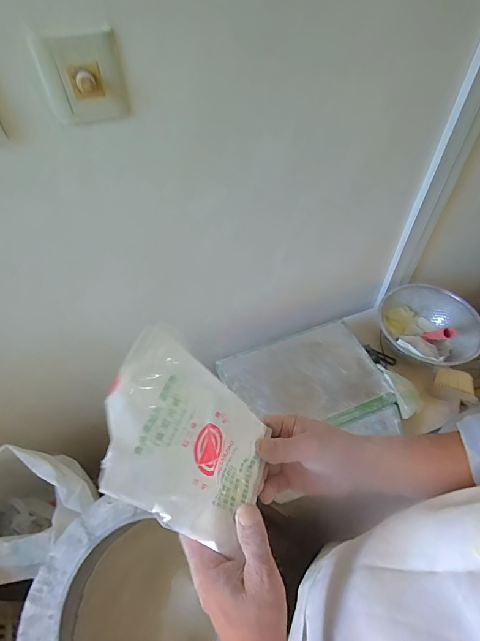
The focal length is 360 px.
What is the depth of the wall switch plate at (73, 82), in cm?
42.0
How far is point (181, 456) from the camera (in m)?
0.293
